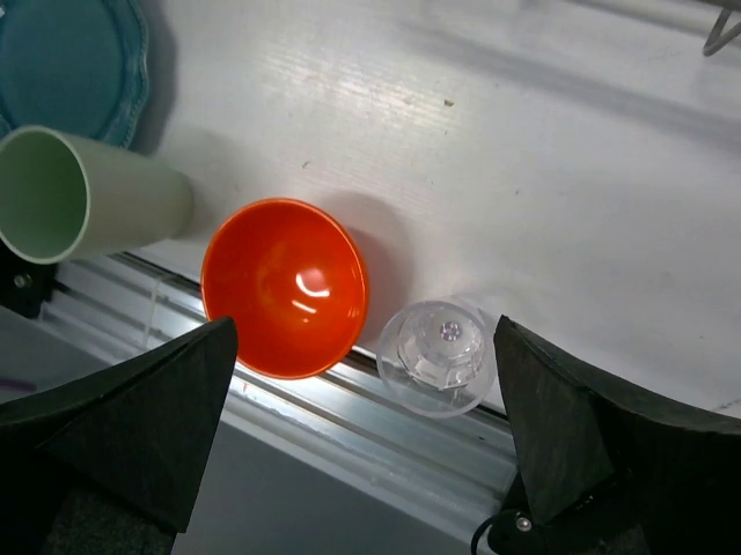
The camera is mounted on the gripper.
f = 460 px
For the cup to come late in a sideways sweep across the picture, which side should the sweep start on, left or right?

right

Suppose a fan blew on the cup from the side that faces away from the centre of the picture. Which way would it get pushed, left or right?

right

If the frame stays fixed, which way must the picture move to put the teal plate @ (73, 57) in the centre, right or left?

right

